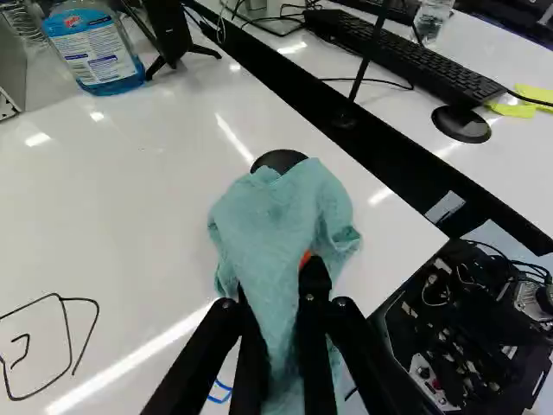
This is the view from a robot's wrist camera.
measured depth of the point at 122,74 (cm): 34.5
the black drawing at 64,324 distance from viewpoint (cm): 18.5
more distant: the green towel at 271,208 or the bench at 155,190: bench
the point at 306,26 distance from lens (cm): 48.0
camera-to-point at 48,226 distance (cm): 23.4
more distant of the point at 262,135 / the point at 448,259: point at 448,259
lens-to-point at 196,276 distance (cm): 20.9
the point at 404,316 range from camera (cm): 76.6
